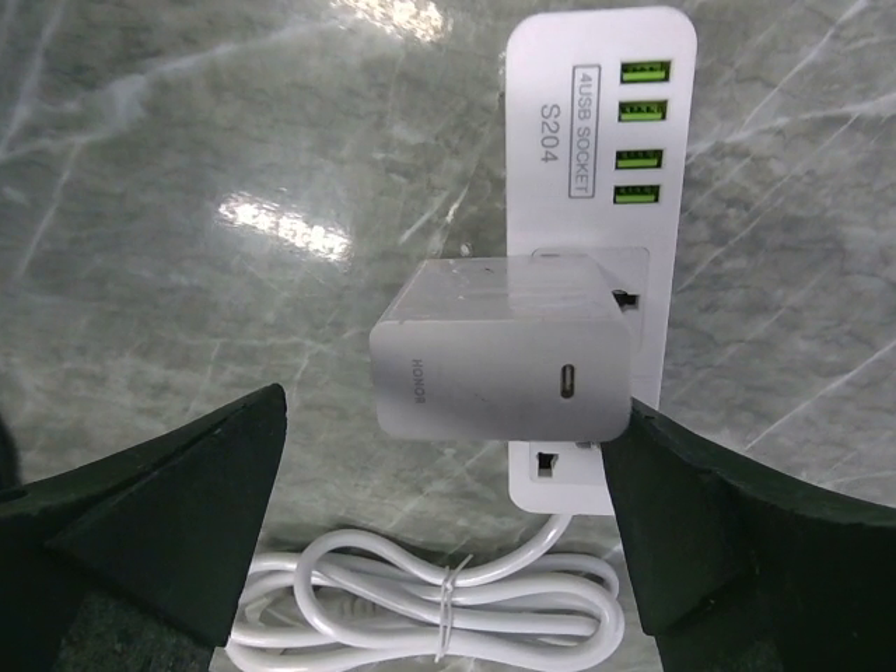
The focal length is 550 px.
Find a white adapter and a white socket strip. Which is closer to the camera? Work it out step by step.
White adapter: at (493, 349), depth ≈ 11.2 cm
White socket strip: at (598, 80), depth ≈ 14.3 cm
Compare the depths: 11.2 < 14.3
Closer: white adapter
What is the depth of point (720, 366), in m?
0.208
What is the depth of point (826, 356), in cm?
20.5
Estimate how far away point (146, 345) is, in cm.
21.1
